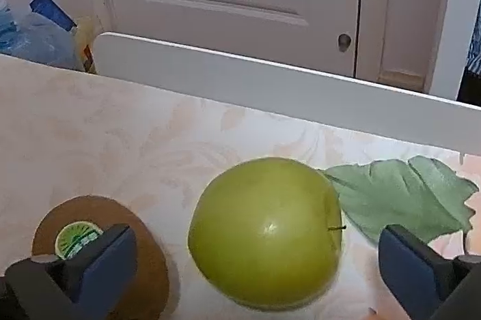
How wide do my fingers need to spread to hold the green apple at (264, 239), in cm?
The green apple at (264, 239): about 5.3 cm.

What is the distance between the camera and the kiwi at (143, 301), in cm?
16.7 cm from the camera.

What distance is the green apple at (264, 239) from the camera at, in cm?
It's roughly 16.1 cm from the lens.

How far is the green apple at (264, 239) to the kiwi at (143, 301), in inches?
Around 1.9 in.

